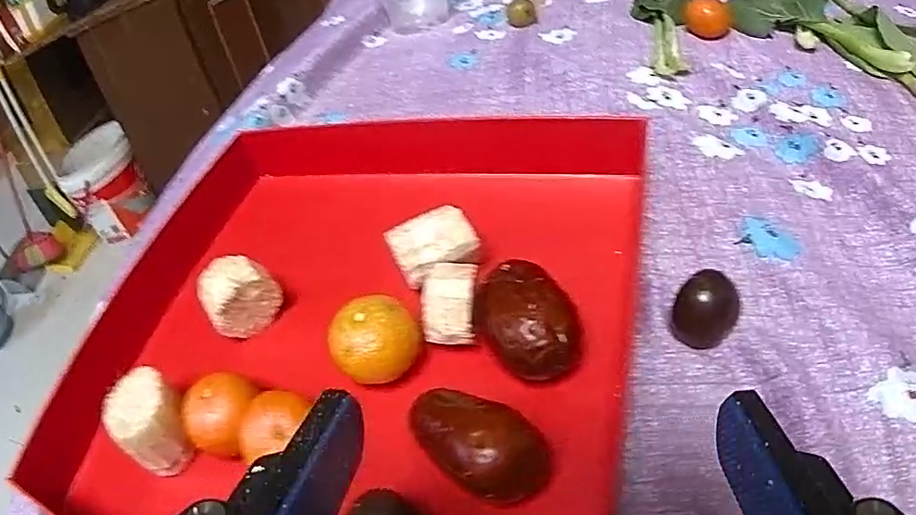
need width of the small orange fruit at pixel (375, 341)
0.03 meters
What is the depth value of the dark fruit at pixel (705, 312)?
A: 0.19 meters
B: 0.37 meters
A
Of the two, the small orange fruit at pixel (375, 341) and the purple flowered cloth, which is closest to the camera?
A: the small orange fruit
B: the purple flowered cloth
A
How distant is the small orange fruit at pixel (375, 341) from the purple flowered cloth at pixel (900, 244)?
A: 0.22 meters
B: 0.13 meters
A
